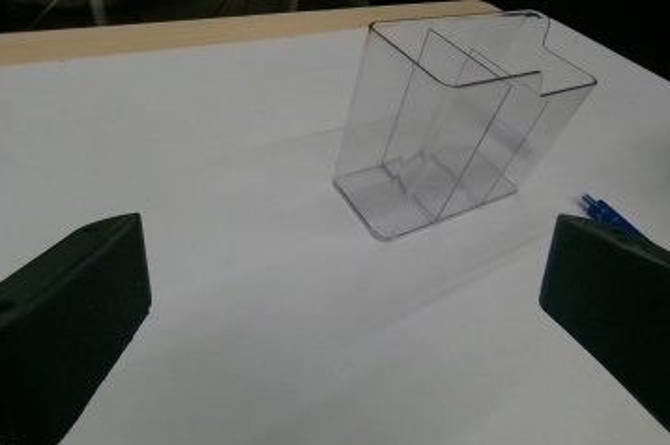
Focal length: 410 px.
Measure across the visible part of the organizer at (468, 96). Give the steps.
True span ~ 13.1 cm
Edge pixels: (345, 133), (570, 115)
Span in pixels = sqrt((570 - 345)**2 + (133 - 115)**2) = 226 px
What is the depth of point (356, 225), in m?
0.245
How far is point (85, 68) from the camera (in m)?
0.312
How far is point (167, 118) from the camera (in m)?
0.287
